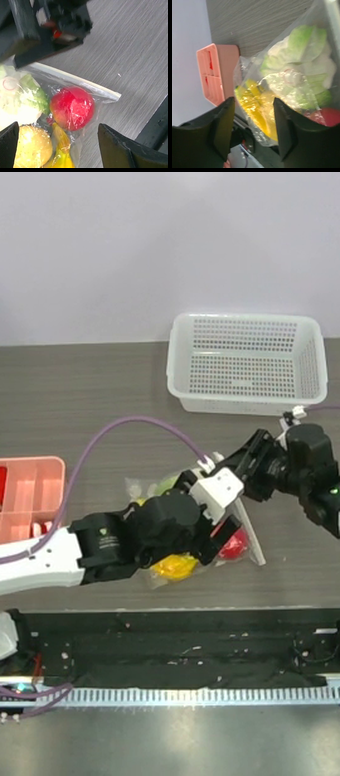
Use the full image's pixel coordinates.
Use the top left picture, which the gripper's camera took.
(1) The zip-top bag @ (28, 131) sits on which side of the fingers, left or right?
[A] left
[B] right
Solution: [A]
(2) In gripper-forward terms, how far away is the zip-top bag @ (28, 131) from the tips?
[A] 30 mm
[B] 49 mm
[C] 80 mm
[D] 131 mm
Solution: [B]
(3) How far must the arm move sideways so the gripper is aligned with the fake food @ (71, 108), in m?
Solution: right: 0.016 m
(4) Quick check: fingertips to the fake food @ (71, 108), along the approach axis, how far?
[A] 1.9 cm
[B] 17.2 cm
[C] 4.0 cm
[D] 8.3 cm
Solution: [D]
